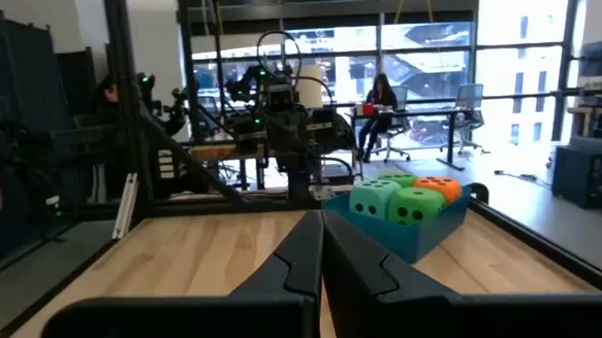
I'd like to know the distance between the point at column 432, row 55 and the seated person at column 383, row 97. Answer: about 41.6 in
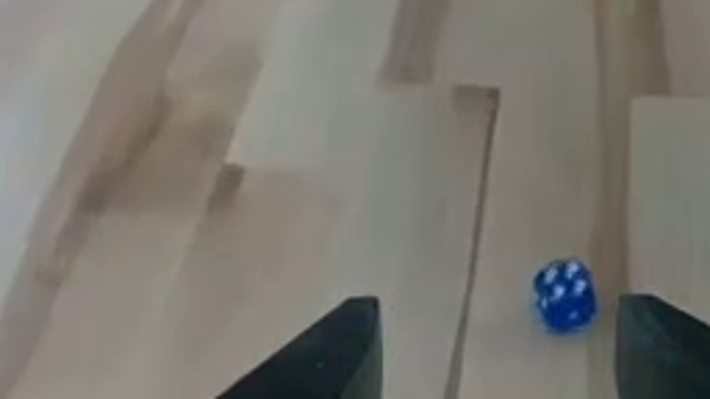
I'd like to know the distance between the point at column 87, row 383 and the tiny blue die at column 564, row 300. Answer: about 5.2 in
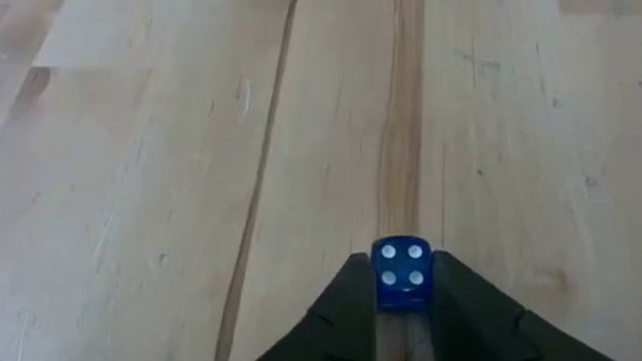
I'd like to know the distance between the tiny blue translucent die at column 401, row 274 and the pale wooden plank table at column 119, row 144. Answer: about 3.7 in
